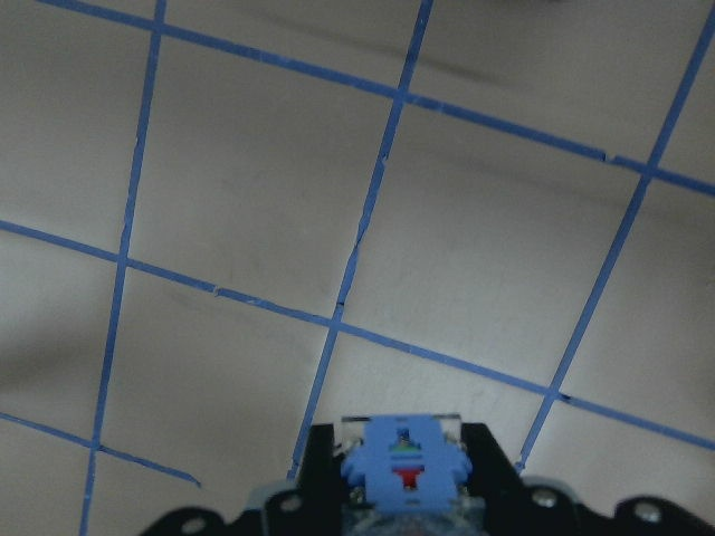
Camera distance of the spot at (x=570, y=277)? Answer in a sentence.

The spot at (x=570, y=277) sits about 20.2 inches away.

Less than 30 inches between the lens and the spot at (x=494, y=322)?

yes

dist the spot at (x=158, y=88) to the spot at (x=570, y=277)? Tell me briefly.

~17.6 inches

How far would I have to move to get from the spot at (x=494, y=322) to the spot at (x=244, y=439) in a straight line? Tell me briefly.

Roughly 12.5 inches in a straight line.

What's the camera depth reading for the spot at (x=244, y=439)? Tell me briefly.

23.7 inches from the camera.

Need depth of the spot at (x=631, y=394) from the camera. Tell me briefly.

Around 21.3 inches.

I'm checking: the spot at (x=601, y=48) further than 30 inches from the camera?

no

